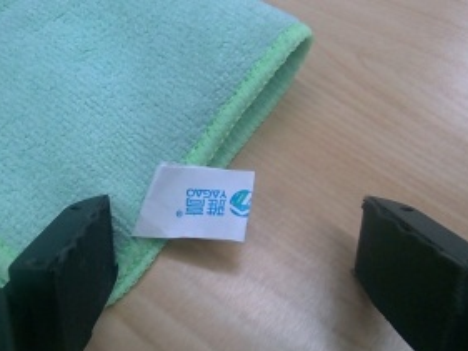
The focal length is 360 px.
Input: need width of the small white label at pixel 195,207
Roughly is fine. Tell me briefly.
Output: roughly 1 inch
